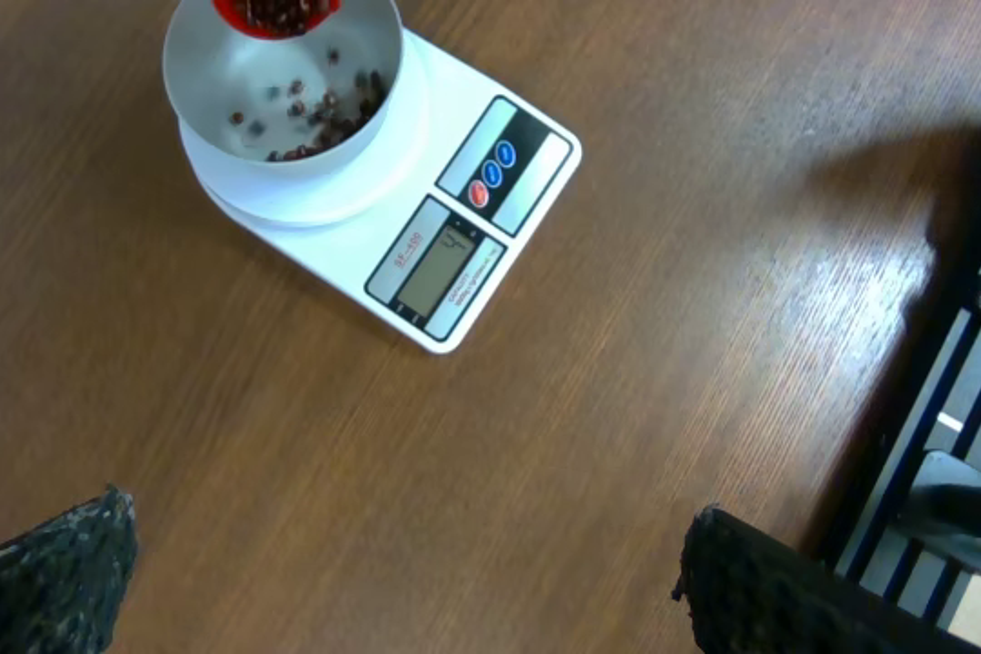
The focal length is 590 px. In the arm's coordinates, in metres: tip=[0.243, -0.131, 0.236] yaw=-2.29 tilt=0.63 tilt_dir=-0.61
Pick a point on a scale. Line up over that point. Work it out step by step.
Scale: pixel (411, 226)
Going straight down, the gripper lands at: (450, 459)
Offset right in the picture: about -0.021 m
Offset up in the picture: about 0.130 m
Picture right, in the arm's axes = (cos(yaw), sin(yaw)) = (cos(-2.29), sin(-2.29)) = (-0.659, -0.752)
Picture up, in the arm's axes = (-sin(yaw), cos(yaw)) = (0.752, -0.659)
Move = offset right * picture right + offset up * picture up = -0.021 * (-0.659, -0.752) + 0.130 * (0.752, -0.659) = (0.112, -0.070) m
New position = tip + move = (0.243, -0.131) + (0.112, -0.070) = (0.355, -0.201) m
Distance to move = sqrt(0.112^2 + (-0.070)^2) = 0.132 m
Lined up before the move (within 0.02 m)? 0.132 >= 0.02, so no
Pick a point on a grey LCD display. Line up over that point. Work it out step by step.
Grey LCD display: pixel (451, 247)
Going straight down, the gripper lands at: (450, 459)
Offset right in the picture: about 0.001 m
Offset up in the picture: about 0.118 m
Picture right, in the arm's axes = (cos(yaw), sin(yaw)) = (cos(-2.29), sin(-2.29)) = (-0.659, -0.752)
Picture up, in the arm's axes = (-sin(yaw), cos(yaw)) = (0.752, -0.659)
Move = offset right * picture right + offset up * picture up = 0.001 * (-0.659, -0.752) + 0.118 * (0.752, -0.659) = (0.088, -0.079) m
New position = tip + move = (0.243, -0.131) + (0.088, -0.079) = (0.331, -0.210) m
Distance to move = sqrt(0.088^2 + (-0.079)^2) = 0.118 m
Lined up before the move (within 0.02 m)? 0.118 >= 0.02, so no
